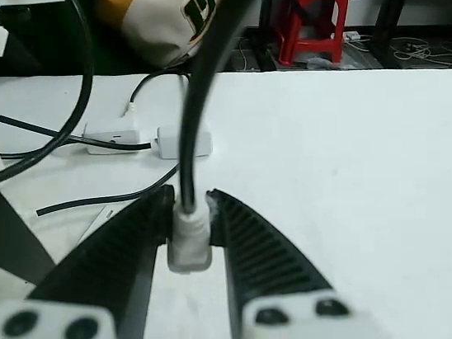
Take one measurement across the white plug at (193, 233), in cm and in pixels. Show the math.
Real size ~ 1.2 cm
Opposite edges: (172, 233), (210, 233)
Size in the image = 210 - 172 = 38 px
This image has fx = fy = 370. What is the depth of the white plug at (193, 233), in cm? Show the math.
Distance = focal length * real size / size in the image = 370 * 1.2 / 38 = 11.7 cm
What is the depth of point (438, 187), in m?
0.33
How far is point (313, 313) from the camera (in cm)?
7.5
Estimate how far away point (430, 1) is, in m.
1.89
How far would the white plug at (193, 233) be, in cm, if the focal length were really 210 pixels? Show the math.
Distance = focal length * real size / size in the image = 210 * 1.2 / 38 = 6.6 cm
